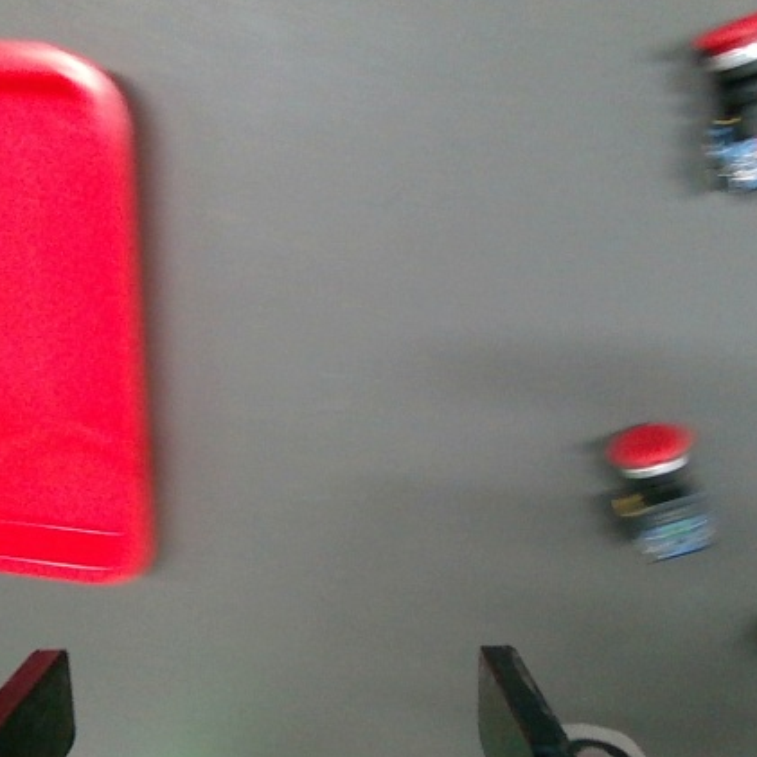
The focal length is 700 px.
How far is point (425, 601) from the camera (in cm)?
48.5
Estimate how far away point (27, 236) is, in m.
0.43
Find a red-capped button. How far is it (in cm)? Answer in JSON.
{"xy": [653, 448], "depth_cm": 40.4}
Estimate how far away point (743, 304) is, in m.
0.39
